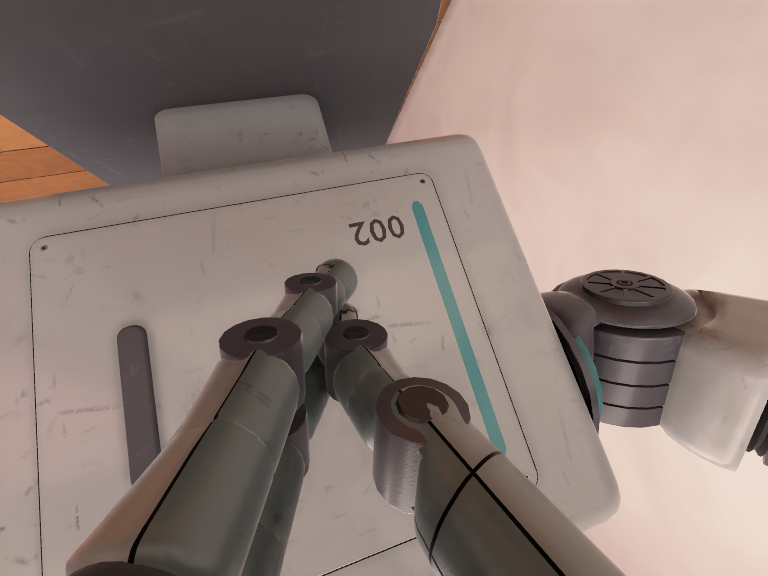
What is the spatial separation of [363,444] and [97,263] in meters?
0.177

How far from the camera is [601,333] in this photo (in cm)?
25.0

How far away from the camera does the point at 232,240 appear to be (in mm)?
209

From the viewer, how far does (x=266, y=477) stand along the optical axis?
0.177 feet

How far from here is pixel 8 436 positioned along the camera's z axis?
6.59 inches

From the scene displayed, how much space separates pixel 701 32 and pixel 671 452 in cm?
92.2

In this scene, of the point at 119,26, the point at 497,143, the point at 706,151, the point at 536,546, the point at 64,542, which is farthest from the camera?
the point at 497,143

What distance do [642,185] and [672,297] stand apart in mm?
700

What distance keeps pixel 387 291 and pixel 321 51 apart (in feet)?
0.635

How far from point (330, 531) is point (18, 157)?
2378 millimetres

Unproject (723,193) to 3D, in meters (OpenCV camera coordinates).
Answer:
(0.633, -0.176, 0.653)

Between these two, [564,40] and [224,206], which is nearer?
[224,206]

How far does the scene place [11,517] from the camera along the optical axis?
0.159 meters

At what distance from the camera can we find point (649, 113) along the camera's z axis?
0.746 metres

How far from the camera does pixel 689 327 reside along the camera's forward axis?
0.240 meters

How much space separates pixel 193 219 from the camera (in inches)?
8.24

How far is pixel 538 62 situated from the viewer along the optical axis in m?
1.003

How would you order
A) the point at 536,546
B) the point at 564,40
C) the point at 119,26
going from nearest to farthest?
the point at 536,546 → the point at 119,26 → the point at 564,40

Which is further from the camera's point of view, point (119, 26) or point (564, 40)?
point (564, 40)

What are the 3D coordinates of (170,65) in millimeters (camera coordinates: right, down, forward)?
(-148, -154, 242)

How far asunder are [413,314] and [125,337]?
15.6 centimetres

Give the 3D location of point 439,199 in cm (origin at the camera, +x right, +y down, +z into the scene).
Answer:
(3.8, -6.0, 23.9)

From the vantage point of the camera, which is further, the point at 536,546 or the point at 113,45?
the point at 113,45
